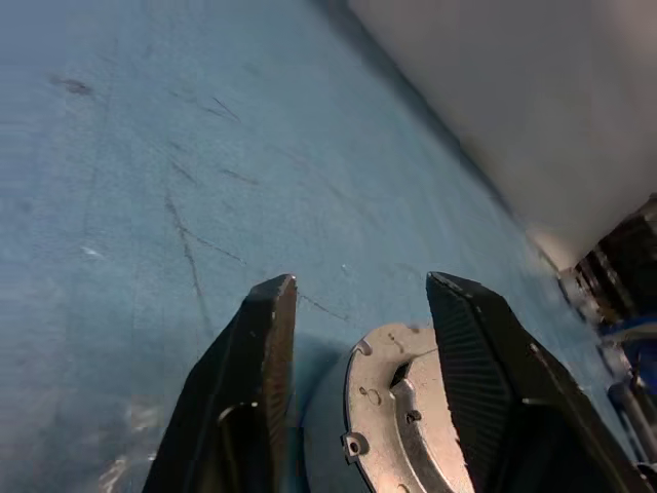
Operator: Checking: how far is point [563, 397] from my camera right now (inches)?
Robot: 2.5
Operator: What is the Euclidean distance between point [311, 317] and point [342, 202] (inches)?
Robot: 3.9
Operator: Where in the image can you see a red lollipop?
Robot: no red lollipop visible
